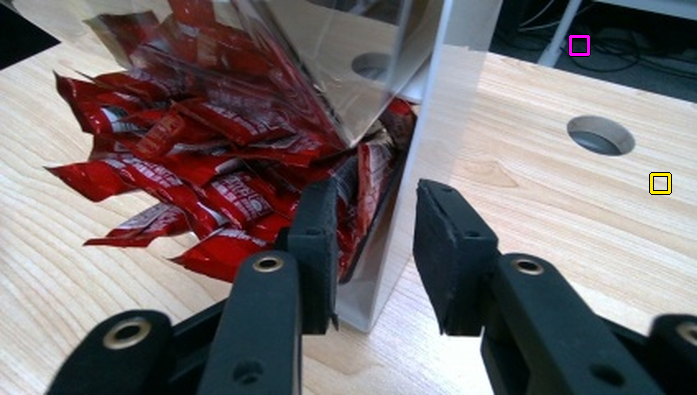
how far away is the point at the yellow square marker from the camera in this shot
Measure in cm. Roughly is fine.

Estimated at 25 centimetres.

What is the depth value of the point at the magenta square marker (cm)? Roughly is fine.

161 centimetres from the camera.

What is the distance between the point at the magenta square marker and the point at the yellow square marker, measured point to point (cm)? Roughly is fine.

approx 173 centimetres

